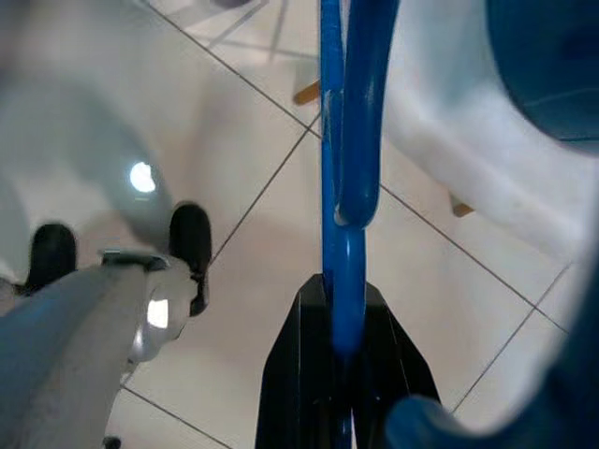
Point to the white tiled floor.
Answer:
[235,310]

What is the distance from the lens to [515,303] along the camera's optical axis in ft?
2.601

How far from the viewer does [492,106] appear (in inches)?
10.87

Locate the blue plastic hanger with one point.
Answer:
[345,140]

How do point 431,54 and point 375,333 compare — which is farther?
point 431,54

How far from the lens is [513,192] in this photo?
30.6 cm

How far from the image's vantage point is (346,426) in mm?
71

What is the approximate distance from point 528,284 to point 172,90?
0.778m

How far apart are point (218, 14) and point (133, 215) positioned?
0.350 m

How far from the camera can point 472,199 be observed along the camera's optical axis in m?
0.320

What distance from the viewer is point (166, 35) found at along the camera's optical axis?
591 millimetres

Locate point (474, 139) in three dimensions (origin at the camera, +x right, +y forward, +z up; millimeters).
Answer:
(131, 285, 60)

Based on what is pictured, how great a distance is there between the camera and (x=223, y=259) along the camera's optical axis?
2.170 ft

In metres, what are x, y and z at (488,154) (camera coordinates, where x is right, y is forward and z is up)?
(0.145, 0.290, 0.049)

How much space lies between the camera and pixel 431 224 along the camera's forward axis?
2.351ft

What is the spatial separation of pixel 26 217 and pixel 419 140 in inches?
24.57

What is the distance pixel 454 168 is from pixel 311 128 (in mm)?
377

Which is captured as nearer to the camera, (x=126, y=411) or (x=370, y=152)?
(x=370, y=152)

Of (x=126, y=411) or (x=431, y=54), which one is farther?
(x=126, y=411)
